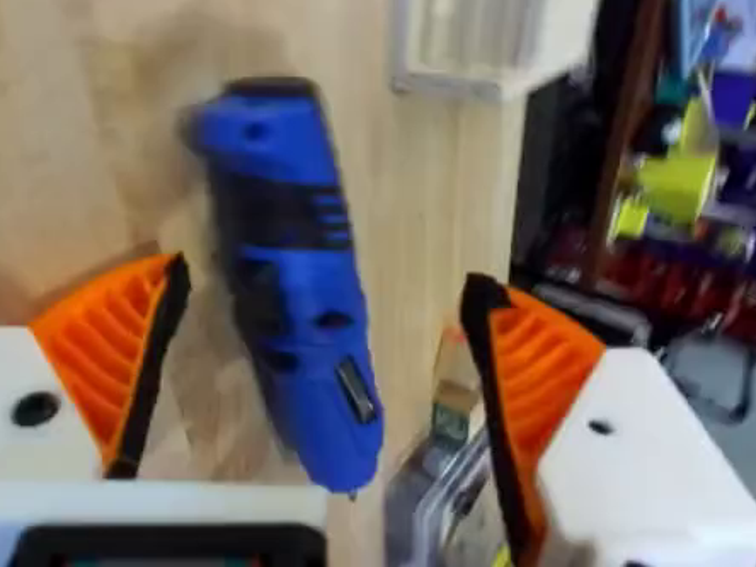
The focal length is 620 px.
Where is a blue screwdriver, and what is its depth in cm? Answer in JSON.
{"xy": [280, 261], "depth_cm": 21.1}
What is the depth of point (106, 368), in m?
0.166
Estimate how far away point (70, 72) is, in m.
0.163
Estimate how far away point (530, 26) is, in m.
0.265
